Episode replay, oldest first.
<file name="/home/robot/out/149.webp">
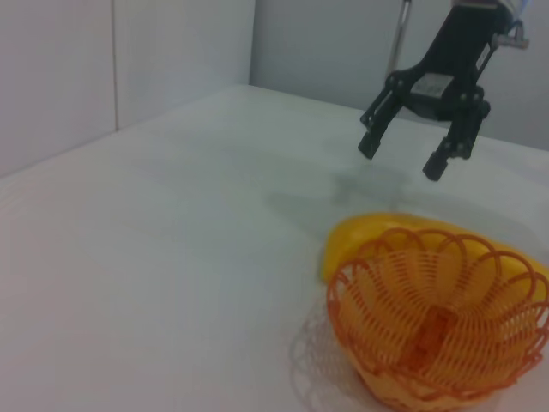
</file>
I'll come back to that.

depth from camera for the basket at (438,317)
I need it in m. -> 0.370
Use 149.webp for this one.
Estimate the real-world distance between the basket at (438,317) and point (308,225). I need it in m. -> 0.189
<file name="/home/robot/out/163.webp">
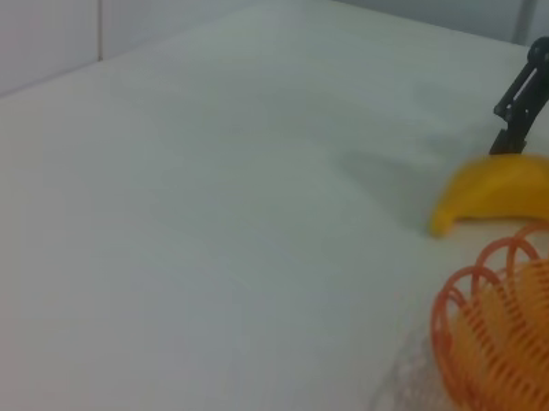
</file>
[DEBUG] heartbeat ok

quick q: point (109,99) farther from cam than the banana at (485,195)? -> Yes.
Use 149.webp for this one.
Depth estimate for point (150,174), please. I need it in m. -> 0.601
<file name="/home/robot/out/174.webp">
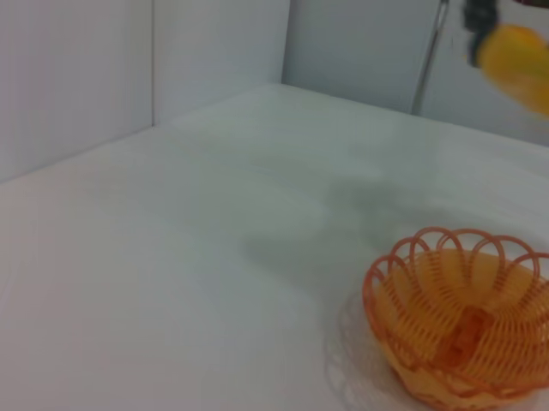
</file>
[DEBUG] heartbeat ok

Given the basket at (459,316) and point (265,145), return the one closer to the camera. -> basket at (459,316)
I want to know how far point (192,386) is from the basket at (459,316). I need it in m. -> 0.189
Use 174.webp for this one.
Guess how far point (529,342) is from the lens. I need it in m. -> 0.346
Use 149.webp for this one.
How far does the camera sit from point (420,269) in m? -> 0.396
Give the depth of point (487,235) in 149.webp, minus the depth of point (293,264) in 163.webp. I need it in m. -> 0.087
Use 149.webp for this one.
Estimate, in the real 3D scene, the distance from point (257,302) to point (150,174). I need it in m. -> 0.255
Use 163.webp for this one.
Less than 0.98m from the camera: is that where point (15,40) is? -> Yes.
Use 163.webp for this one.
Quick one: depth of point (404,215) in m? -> 0.534
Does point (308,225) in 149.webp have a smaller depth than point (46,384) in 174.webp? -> No.
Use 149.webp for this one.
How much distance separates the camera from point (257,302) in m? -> 0.412
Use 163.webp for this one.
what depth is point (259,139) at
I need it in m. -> 0.615
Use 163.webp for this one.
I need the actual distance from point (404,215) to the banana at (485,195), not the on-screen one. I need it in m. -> 0.052
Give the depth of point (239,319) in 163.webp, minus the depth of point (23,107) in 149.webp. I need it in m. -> -0.139
